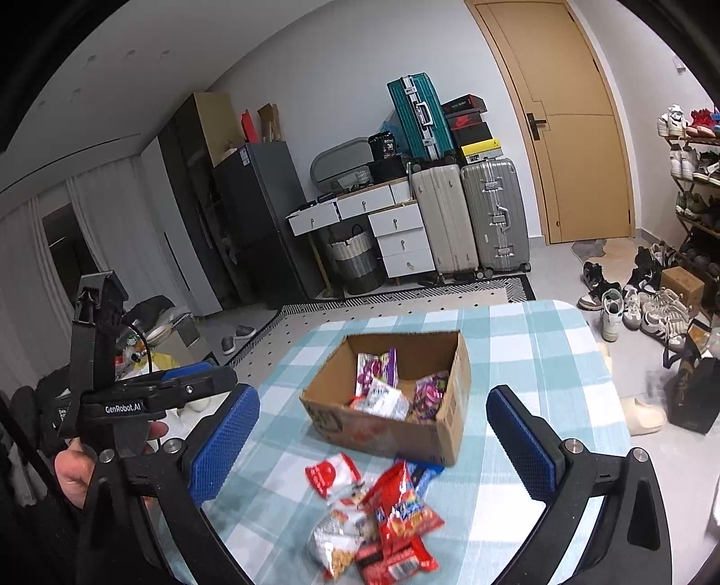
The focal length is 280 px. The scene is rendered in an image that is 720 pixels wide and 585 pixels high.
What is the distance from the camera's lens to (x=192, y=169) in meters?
2.253

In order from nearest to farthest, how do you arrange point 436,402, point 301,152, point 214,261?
point 436,402
point 301,152
point 214,261

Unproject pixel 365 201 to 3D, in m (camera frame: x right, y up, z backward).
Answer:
(-0.055, 0.804, -1.921)

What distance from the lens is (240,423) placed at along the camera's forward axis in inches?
3.48

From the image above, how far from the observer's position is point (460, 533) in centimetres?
23.4

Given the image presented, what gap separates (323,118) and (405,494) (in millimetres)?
2719

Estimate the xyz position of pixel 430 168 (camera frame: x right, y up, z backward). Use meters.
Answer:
(0.386, 0.947, -1.646)

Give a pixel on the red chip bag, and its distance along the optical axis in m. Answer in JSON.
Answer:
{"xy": [401, 504], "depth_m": 0.232}

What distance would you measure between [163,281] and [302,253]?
89.93 inches

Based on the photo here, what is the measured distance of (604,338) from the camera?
3.158ft

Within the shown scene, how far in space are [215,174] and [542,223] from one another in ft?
10.016

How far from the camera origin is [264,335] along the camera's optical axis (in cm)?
225.0

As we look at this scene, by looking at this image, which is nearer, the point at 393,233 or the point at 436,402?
the point at 436,402

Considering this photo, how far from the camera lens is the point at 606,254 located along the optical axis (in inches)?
61.42

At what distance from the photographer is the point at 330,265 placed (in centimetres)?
252.5

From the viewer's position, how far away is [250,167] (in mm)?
1967

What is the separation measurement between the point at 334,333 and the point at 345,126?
2.144 metres

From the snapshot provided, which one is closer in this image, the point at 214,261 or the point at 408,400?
the point at 408,400
